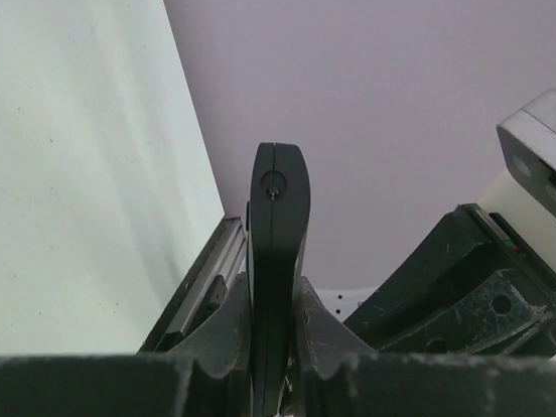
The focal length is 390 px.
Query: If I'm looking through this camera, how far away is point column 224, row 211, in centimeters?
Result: approx. 81.3 centimeters
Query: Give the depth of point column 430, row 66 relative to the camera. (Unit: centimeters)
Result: approx. 66.7 centimeters
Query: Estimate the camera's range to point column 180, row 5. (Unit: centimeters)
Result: approx. 68.4 centimeters
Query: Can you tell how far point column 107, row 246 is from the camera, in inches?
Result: approx. 14.3 inches
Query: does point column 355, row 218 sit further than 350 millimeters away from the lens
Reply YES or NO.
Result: YES
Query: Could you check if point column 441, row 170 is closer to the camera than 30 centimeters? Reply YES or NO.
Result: NO
